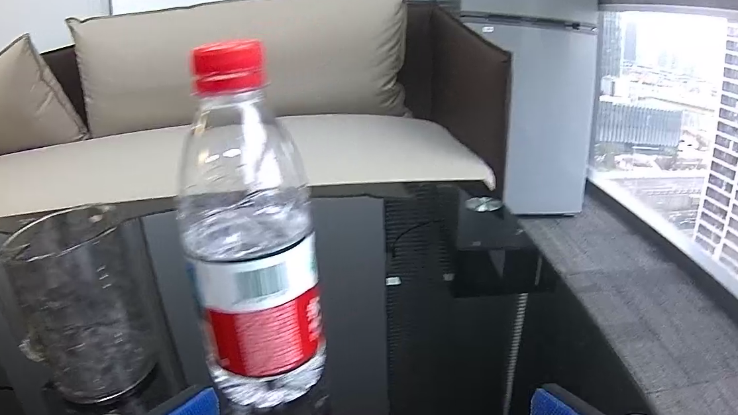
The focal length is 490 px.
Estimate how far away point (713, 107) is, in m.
1.116
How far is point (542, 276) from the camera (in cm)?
42.6
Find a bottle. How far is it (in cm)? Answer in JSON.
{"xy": [245, 221], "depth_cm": 22.9}
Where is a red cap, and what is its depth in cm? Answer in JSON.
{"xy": [230, 65], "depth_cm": 21.2}
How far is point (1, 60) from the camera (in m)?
1.069
